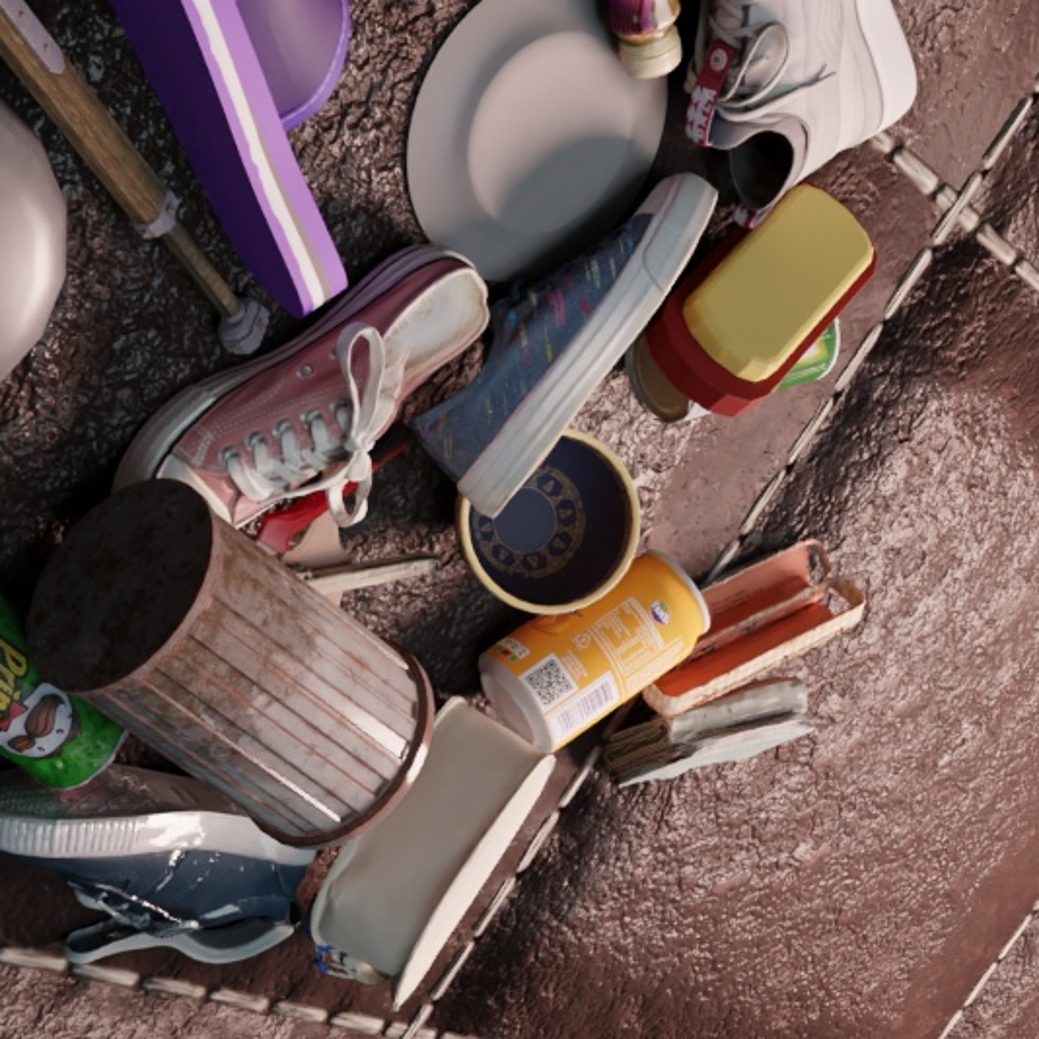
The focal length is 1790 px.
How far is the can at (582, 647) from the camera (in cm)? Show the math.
Opposite edges: (499, 718), (693, 581)
Real span across the line of sight: about 15.6 cm
Span in the image = sqrt((693 - 499)^2 + (718 - 581)^2) = 237 px
Depth = focal length * real span / span in the image = 1790 * 15.6 / 237 = 117.8 cm
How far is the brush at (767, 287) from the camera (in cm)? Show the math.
Opposite edges: (840, 202), (660, 417)
Real span across the line of sight: about 16.8 cm
Span in the image = sqrt((840 - 660)^2 + (417 - 202)^2) = 280 px
Depth = focal length * real span / span in the image = 1790 * 16.8 / 280 = 107.4 cm
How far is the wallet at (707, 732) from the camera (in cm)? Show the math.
Opposite edges: (606, 769), (807, 701)
Real span across the line of sight: about 15.2 cm
Span in the image = sqrt((807 - 606)^2 + (769 - 701)^2) = 212 px
Depth = focal length * real span / span in the image = 1790 * 15.2 / 212 = 128.3 cm
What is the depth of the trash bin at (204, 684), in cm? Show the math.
Opposite edges: (60, 543), (407, 784)
Real span across the line of sight: about 22.6 cm
Span in the image = sqrt((407 - 60)^2 + (784 - 543)^2) = 422 px
Depth = focal length * real span / span in the image = 1790 * 22.6 / 422 = 95.9 cm
